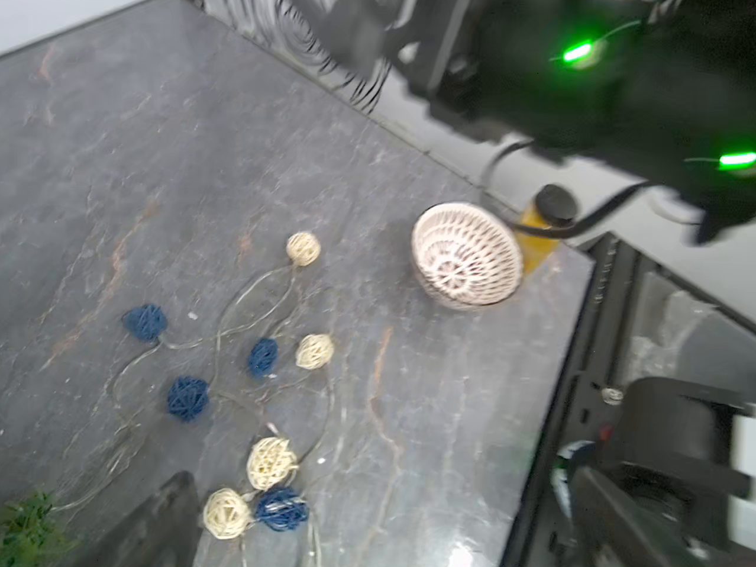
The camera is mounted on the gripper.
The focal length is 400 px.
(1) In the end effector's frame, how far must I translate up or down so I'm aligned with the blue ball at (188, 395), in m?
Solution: Down 0.136 metres
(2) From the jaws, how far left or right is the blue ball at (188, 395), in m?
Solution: Left 0.150 metres
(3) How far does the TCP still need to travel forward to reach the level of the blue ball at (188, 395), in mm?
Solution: Approx. 167 millimetres
